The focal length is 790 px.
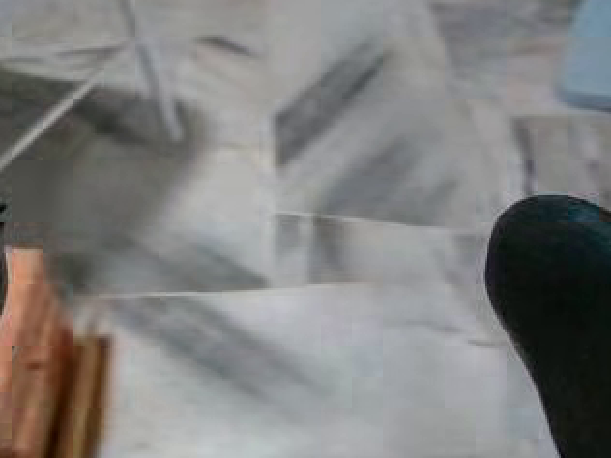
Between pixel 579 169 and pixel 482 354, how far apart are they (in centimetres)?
36.6

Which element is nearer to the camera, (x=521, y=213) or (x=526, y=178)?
(x=521, y=213)

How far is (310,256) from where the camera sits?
1.061 meters

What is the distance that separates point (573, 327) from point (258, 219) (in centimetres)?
101.8

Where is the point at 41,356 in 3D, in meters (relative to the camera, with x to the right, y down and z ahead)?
(-0.270, 0.131, 0.791)

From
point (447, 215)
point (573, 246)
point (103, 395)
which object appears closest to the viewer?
point (573, 246)

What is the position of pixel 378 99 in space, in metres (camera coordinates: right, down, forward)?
(0.113, -0.207, 1.282)

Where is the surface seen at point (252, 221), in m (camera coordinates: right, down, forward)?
(-0.075, -0.011, 1.101)

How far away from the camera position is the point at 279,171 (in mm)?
1167

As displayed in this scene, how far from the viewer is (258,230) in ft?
3.576

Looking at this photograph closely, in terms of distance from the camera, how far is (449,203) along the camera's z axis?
3.721ft

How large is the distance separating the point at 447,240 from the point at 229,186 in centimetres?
31.2

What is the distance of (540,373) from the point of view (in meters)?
0.100

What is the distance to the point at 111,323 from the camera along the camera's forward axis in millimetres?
978

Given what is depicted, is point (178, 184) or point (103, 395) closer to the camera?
point (103, 395)

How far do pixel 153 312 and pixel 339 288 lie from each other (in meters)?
0.238

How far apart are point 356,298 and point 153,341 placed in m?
0.260

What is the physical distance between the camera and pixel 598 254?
87mm

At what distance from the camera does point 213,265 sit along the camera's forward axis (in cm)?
104.5

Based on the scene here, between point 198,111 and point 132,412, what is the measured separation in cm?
53.5

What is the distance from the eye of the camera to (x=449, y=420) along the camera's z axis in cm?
91.6

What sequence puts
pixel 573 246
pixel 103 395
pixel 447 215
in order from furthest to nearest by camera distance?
pixel 447 215
pixel 103 395
pixel 573 246

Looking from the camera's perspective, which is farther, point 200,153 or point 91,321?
point 200,153
